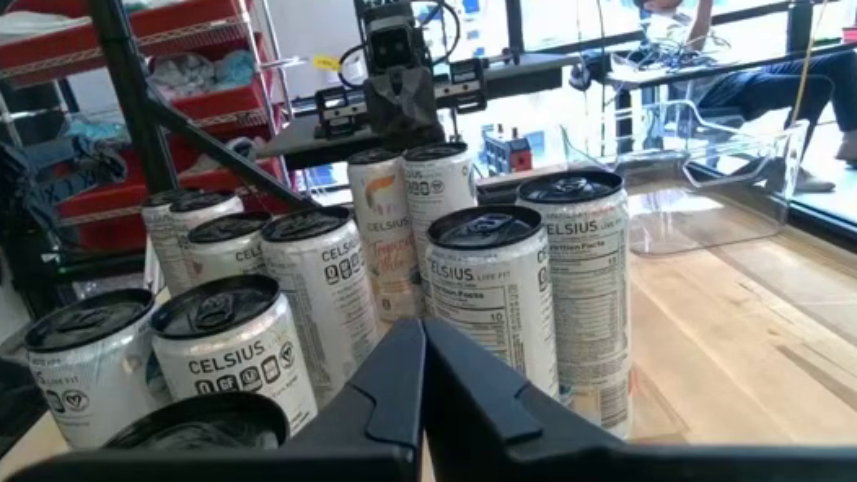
**how much to nudge the hand left or right for the soda can at x=375, y=165
[millimeters] A rough figure will do. Leave out the unit. Count right as positive.**
-12

**What's the left-right separation from the fingertips to the black-topped can at x=487, y=240, in millimeters? A rough figure will do. Leave out the unit. Use signs: + is right.**
39

**What is the projected distance from the fingertips to the black-topped can at x=487, y=240 along the approach direction, in millimeters? A rough figure will do. Leave out the unit.**
126

